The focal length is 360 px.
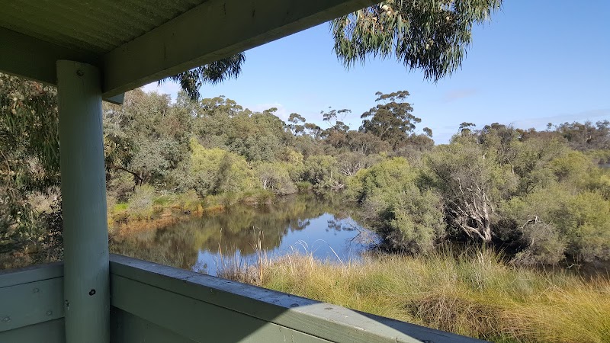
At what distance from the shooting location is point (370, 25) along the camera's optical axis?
320 centimetres

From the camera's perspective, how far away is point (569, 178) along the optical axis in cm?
853

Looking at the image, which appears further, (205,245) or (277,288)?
(205,245)

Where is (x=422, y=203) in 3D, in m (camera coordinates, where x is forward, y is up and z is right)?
(8.88, -0.77, 2.86)

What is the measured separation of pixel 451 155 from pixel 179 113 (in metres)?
12.6

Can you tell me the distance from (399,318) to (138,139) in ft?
40.4

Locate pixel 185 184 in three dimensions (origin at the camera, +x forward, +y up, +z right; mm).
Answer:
(15477, -569, -5085)

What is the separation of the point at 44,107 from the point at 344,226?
10.9 meters

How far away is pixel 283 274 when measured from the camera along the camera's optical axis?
15.3 ft

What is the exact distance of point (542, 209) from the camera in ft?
24.7

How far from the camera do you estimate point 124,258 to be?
3.67ft

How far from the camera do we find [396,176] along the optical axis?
1303 cm

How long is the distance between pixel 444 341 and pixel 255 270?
4.49 m

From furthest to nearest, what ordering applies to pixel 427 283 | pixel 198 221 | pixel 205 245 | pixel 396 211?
pixel 198 221 → pixel 205 245 → pixel 396 211 → pixel 427 283

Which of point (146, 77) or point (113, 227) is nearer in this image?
point (146, 77)

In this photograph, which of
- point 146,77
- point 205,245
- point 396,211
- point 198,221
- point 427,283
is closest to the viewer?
point 146,77

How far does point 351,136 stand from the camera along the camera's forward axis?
111 ft

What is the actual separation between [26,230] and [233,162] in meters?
14.8

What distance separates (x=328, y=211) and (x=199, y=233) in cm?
668

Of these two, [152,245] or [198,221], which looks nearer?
[152,245]

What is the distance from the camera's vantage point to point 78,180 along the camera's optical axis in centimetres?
103

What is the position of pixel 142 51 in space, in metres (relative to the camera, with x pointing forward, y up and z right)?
(1.03, 0.34, -0.46)

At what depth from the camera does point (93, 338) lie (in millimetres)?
1006
